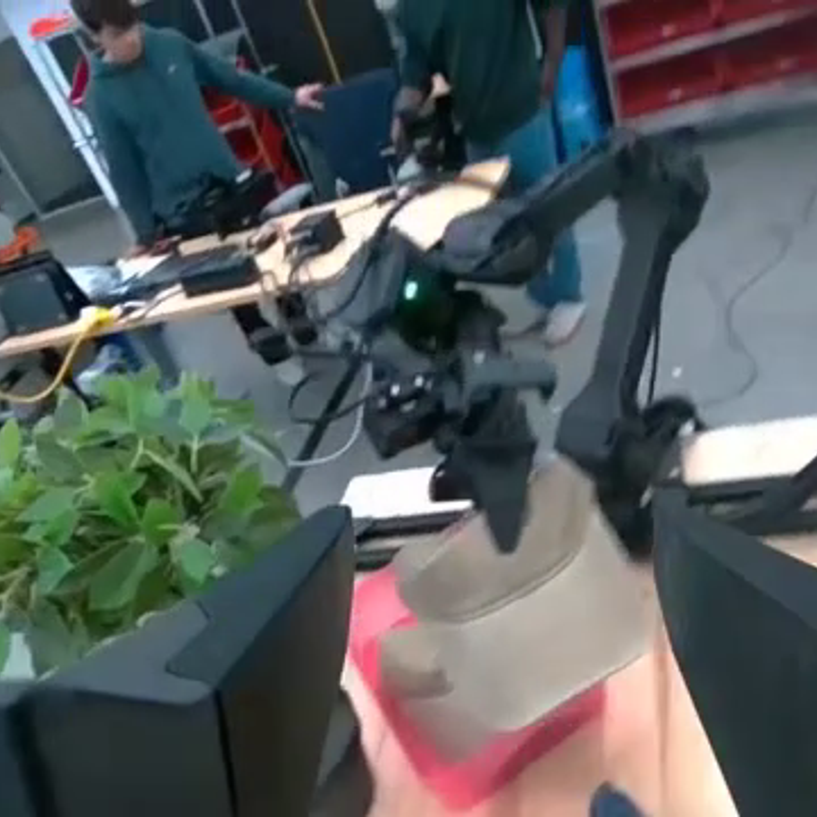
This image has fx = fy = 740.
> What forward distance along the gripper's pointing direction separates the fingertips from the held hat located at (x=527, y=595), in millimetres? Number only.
346
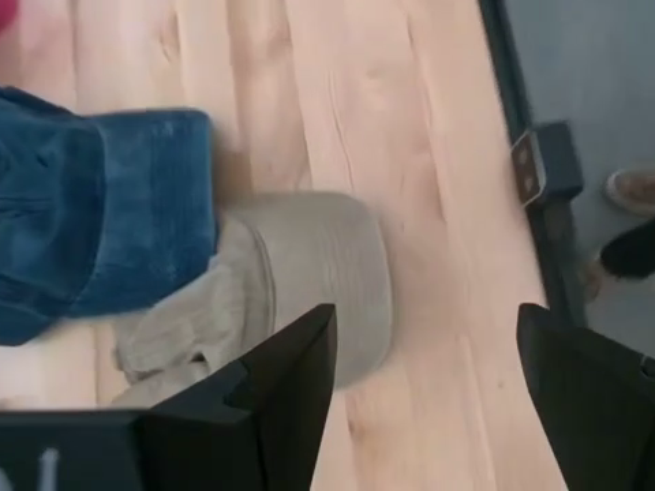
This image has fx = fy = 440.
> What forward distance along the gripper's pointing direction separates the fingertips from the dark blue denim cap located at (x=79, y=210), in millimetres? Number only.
196
